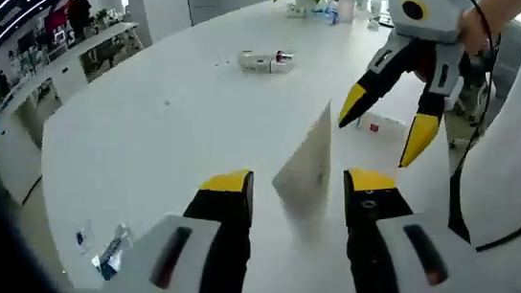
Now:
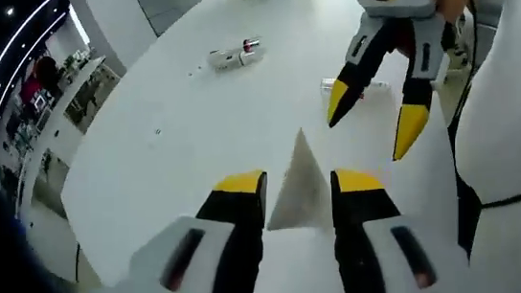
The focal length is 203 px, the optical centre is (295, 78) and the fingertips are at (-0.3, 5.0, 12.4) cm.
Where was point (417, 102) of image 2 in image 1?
[430, 114]
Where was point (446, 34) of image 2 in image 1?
[464, 62]
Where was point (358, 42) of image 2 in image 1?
[382, 56]
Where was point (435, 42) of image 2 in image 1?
[453, 65]
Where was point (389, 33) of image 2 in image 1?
[412, 52]
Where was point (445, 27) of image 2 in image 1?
[463, 56]
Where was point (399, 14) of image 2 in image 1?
[426, 36]
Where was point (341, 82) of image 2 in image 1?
[360, 86]
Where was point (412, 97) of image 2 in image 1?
[426, 109]
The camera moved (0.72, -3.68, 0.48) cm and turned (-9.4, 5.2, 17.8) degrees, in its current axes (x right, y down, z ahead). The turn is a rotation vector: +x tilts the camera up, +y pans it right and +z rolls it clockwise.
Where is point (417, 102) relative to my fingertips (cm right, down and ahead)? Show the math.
Same point in image 1: (430, 114)
Lens distortion: noticeable, but triangulation still works here
Corrected for the turn = (430, 114) rotated by (9.4, -5.2, -17.8) degrees = (404, 42)
Disparity in y = 42 - 102 = -60 px
Pixels from centre = 42 - 78 = -36 px
Depth = (focal length × move down - pixels from centre × move ahead) / disparity = (203 × (-3.68) - (-36) × 0.48) / (-60) = (-747.04 - (-17.28)) / (-60) = -729.76 / (-60) = 12.2 cm
Right of the camera ≈ 8.4 cm
Down from the camera ≈ 1.7 cm
From the fingertips = (right, down, depth) - fingertips = (8.4, 1.7, 12.2) - (-0.3, 5.0, 12.4) = (8.7, -3.3, -0.2) cm
Is that point where the fingertips would close? no
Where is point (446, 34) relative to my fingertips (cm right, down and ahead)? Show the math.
Same point in image 1: (464, 62)
Lens distortion: too large to triangulate
Depth by eye ≈ 13.6 cm
Right of the camera ≈ 13.0 cm
Down from the camera ≈ -3.8 cm
From the fingertips = (right, down, depth) - fingertips = (13.0, -3.8, 13.6) - (-0.3, 5.0, 12.4) = (13.3, -8.8, 1.2) cm
Is that point where the fingertips would close? no
